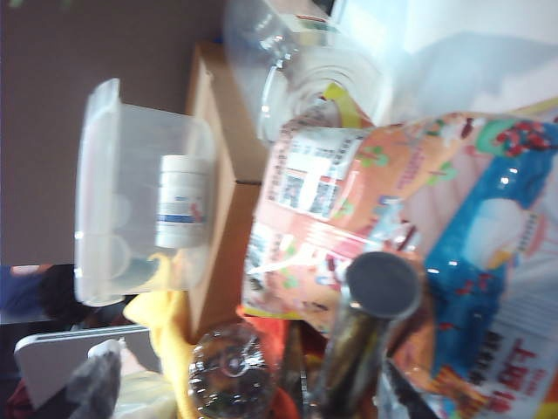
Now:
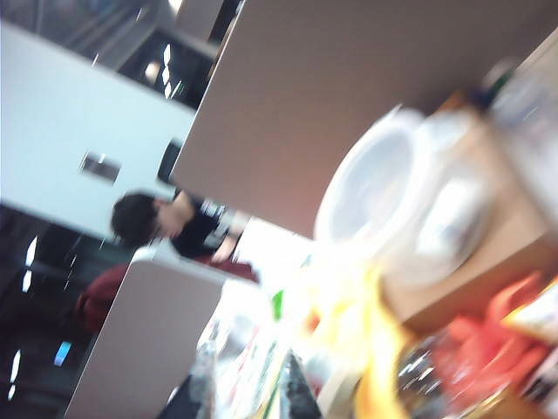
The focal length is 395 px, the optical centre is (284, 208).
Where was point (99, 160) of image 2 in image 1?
hidden
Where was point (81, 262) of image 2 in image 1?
hidden
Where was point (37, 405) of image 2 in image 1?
out of view
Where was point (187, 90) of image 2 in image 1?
hidden
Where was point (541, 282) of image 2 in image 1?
hidden
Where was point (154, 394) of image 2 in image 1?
out of view
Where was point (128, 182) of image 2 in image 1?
hidden
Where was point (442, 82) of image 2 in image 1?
[181, 36]
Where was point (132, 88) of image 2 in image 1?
hidden
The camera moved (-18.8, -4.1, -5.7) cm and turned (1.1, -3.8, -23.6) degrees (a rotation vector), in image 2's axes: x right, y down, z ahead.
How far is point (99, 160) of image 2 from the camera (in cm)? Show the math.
Match in image 1: hidden, so can't triangulate
Depth: about 260.4 cm
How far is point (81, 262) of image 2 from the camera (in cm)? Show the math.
Match in image 1: hidden, so can't triangulate
Depth: about 320.8 cm
